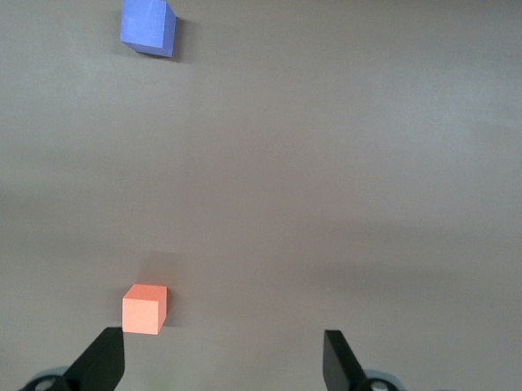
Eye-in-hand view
<question>Please say distance from gripper finger tip until the orange block.</question>
<answer>0.440 meters away.</answer>
